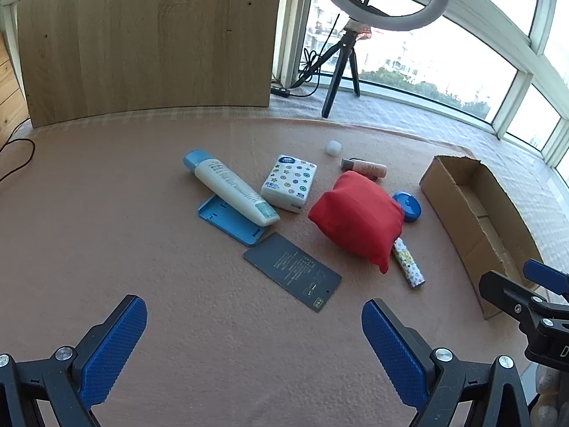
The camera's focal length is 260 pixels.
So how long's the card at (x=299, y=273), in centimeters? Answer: Roughly 9.6 centimeters
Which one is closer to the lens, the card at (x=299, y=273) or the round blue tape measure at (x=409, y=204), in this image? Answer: The card
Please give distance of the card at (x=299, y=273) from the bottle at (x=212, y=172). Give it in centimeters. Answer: Roughly 15.3 centimeters
